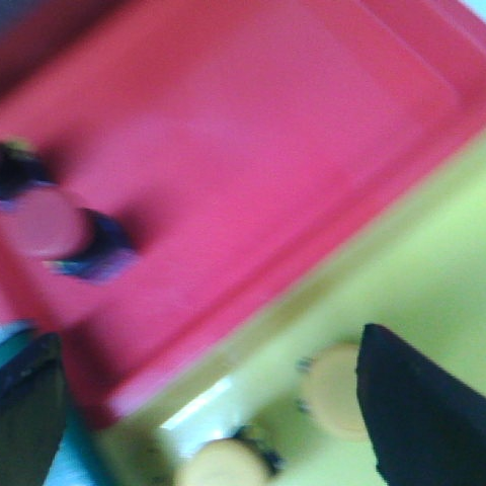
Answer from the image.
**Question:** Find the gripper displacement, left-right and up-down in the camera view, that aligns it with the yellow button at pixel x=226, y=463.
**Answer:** 0.4 centimeters to the right / 9.1 centimeters down.

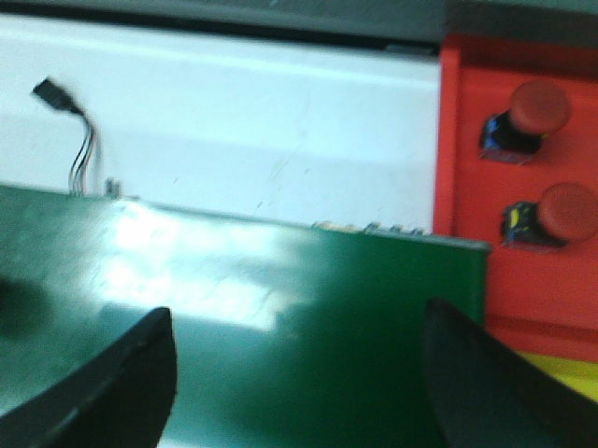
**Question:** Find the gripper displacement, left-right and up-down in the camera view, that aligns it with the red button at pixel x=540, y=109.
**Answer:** 15.3 centimeters to the right / 2.9 centimeters up.

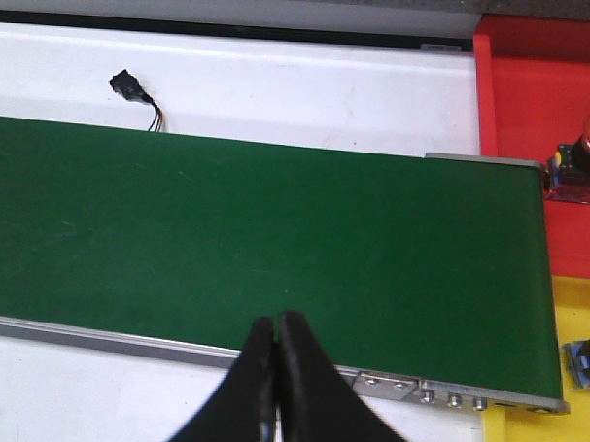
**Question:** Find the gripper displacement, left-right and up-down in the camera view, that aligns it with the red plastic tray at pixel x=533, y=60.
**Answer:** 23.5 centimeters to the right / 5.4 centimeters up.

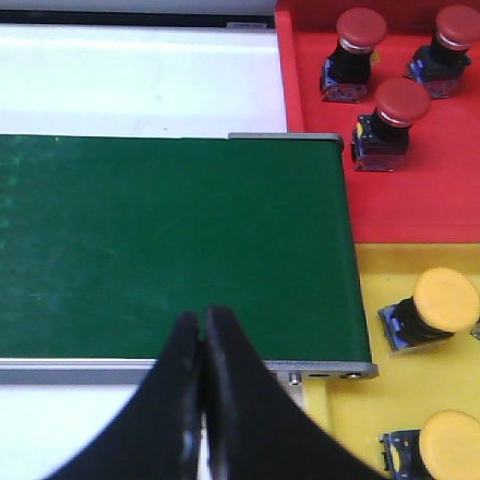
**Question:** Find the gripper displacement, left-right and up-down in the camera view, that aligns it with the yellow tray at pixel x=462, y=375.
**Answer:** 16.9 centimeters to the right / 16.1 centimeters down.

